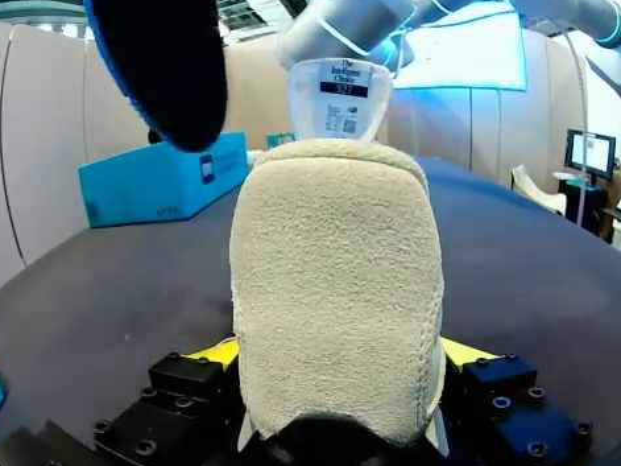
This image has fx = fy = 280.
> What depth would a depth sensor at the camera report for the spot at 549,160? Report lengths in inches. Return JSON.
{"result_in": 68.2}
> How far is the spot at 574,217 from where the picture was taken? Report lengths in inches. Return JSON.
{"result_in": 58.8}
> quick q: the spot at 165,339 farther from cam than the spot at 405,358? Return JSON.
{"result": true}
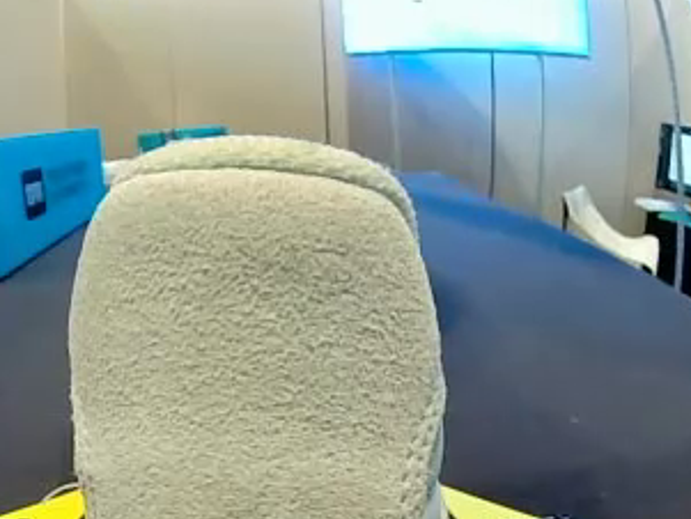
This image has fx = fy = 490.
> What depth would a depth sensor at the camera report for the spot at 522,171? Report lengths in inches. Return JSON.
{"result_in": 87.2}
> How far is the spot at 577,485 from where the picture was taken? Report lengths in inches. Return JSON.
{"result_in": 6.4}
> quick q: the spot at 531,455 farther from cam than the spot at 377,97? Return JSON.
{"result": false}
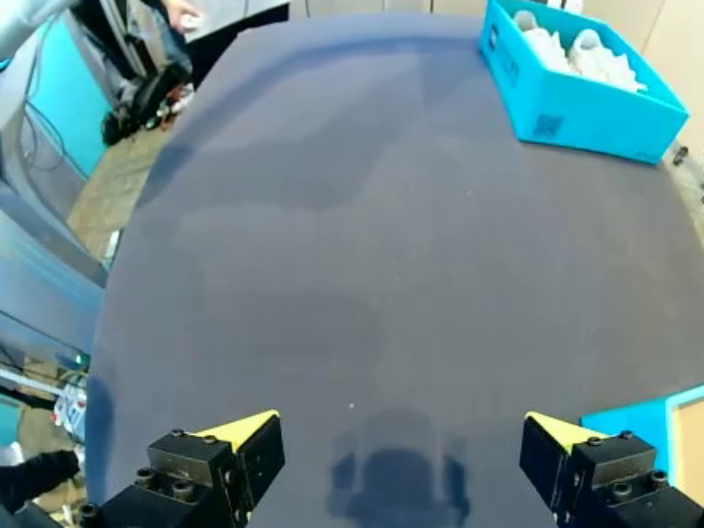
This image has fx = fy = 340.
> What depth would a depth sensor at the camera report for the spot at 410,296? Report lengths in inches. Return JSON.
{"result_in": 14.2}
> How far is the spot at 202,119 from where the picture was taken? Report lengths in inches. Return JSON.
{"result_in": 23.1}
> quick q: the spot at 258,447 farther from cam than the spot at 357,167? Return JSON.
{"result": false}
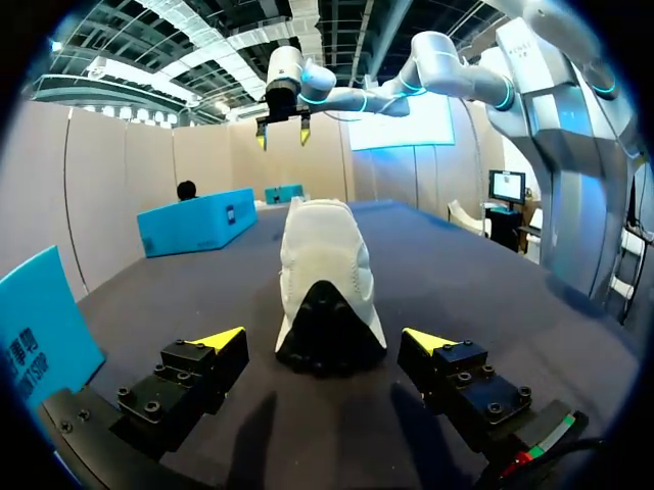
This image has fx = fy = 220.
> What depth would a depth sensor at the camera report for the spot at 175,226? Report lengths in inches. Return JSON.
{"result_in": 19.1}
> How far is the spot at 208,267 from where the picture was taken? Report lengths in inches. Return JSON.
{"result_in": 15.3}
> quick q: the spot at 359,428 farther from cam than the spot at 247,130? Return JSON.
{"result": false}
